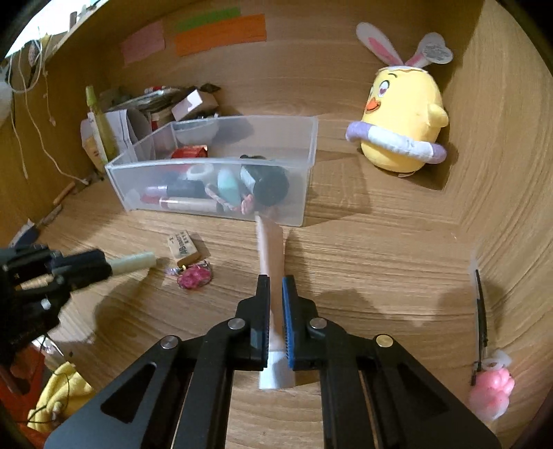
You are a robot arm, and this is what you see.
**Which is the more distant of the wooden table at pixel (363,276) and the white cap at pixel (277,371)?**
The wooden table

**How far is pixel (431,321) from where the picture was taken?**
129 millimeters

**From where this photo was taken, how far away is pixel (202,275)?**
177 millimeters

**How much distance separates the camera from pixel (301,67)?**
315 millimeters

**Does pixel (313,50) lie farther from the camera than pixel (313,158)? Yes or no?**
Yes

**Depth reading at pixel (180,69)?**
348 millimeters

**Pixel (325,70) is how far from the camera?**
310 millimeters

